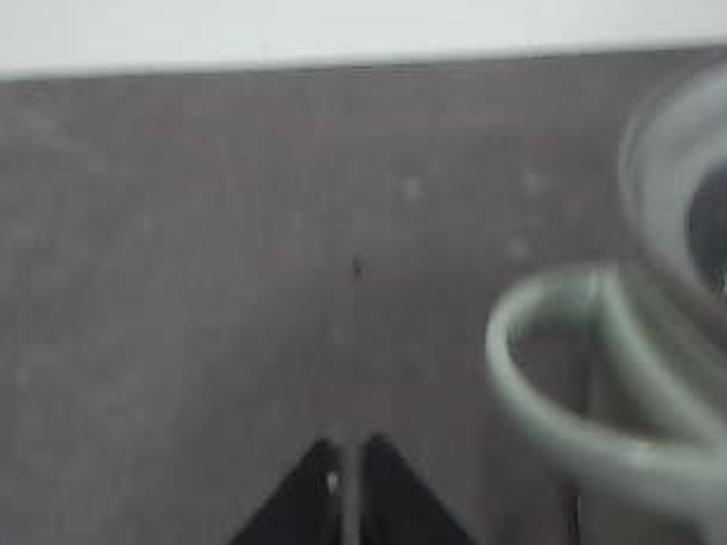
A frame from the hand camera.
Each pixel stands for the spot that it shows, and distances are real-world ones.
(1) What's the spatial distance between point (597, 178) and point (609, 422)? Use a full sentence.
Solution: Measured point to point, point (597, 178) and point (609, 422) are 35.4 cm apart.
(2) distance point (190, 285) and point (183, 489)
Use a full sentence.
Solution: Between point (190, 285) and point (183, 489), the distance is 14.0 cm.
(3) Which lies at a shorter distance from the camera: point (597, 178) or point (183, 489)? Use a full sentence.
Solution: Between point (183, 489) and point (597, 178), the nearer to the camera turns out to be point (183, 489).
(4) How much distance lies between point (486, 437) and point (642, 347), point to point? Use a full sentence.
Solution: From point (486, 437) to point (642, 347) it is 17.9 cm.
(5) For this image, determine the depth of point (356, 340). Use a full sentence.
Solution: From where the picture was taken, point (356, 340) is about 46.4 cm away.
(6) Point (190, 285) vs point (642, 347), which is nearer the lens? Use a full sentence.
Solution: Between point (190, 285) and point (642, 347), the one more in the foreground is point (642, 347).
